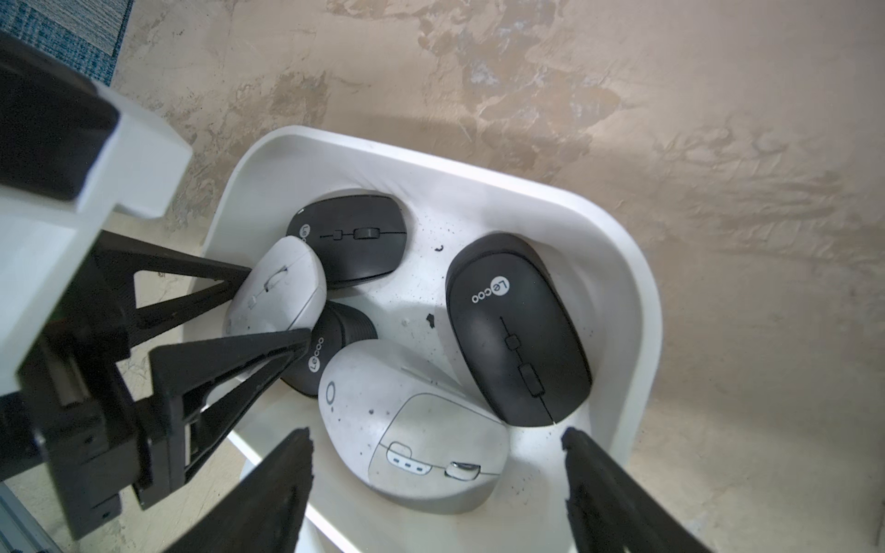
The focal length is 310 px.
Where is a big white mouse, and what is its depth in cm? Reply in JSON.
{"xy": [382, 397], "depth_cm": 15.1}
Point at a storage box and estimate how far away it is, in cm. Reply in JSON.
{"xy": [641, 311], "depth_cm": 10.9}
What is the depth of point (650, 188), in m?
0.170
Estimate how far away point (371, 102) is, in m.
0.256
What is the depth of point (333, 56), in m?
0.282
